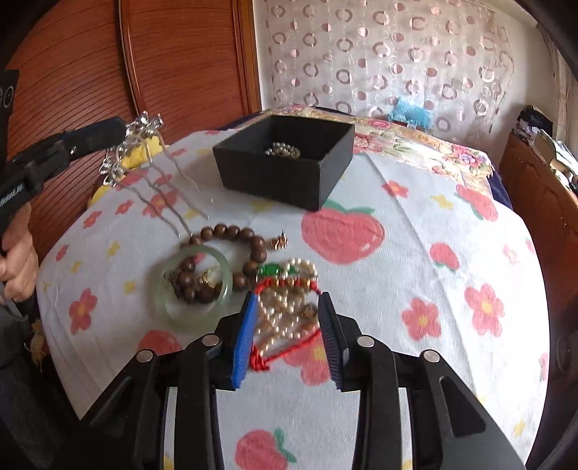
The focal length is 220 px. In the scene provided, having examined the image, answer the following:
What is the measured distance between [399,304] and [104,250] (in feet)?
1.05

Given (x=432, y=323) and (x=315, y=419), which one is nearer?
(x=315, y=419)

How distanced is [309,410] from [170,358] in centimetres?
9.0

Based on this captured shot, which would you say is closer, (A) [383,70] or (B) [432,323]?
(B) [432,323]

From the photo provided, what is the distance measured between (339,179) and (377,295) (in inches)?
6.16

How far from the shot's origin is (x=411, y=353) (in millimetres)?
123

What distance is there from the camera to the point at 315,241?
197 mm

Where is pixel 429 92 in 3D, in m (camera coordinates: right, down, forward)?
(1.205, -1.285, 1.275)

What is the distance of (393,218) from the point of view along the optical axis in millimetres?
212

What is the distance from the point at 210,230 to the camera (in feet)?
0.66

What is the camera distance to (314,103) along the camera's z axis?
1.86 m

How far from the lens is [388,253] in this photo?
0.18 metres

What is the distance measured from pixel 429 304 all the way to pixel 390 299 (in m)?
0.04

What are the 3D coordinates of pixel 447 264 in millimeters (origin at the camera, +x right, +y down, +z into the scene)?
(148, 19, 168)

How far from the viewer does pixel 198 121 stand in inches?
37.60

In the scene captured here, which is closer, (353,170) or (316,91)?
(353,170)

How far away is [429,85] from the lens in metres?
1.23
